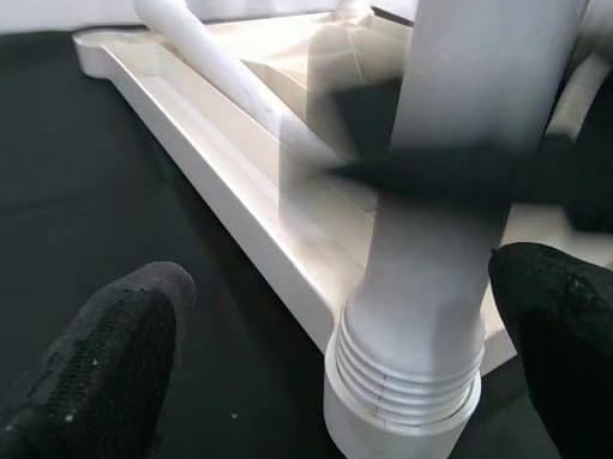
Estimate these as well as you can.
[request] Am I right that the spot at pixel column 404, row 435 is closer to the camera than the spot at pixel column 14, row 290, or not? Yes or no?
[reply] yes
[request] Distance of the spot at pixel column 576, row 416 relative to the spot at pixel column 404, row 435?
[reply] roughly 8.2 centimetres
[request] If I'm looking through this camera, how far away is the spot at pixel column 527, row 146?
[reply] roughly 10.3 centimetres
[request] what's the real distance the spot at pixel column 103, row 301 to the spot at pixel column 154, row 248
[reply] roughly 18.3 centimetres
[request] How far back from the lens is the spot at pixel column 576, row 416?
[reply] roughly 7.0 centimetres
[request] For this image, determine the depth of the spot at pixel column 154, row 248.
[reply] roughly 25.3 centimetres
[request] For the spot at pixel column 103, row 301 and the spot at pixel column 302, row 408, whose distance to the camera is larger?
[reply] the spot at pixel column 302, row 408
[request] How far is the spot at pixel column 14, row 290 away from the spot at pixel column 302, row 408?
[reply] roughly 14.4 centimetres
